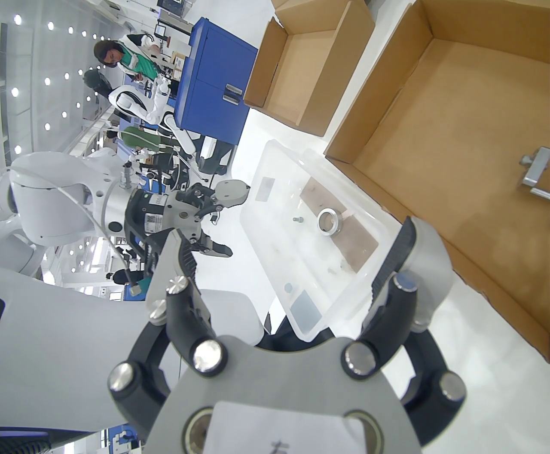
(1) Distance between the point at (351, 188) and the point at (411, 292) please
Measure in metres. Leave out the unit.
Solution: 0.292
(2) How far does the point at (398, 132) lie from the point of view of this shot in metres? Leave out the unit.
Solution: 0.288
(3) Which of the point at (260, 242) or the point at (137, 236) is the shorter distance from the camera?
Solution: point at (137, 236)
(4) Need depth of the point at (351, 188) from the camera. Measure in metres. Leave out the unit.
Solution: 0.344
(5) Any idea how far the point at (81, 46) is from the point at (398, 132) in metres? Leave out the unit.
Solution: 7.694
